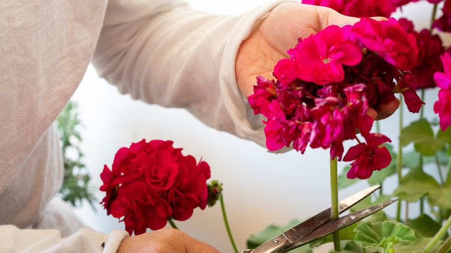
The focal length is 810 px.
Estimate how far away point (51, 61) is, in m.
0.611
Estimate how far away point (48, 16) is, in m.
0.599
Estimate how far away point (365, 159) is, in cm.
53.2
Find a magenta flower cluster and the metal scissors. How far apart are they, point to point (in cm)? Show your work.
Magenta flower cluster: pixel (339, 92), depth ≈ 49.3 cm
Metal scissors: pixel (297, 240), depth ≈ 58.6 cm
Difference in the image plane ≈ 9.8 cm
Depth difference = 58.6 - 49.3 = 9.3 cm
Straight-line distance = √(difference in the image plane² + depth difference²) = √(9.8² + 9.3²) = 13.5 cm
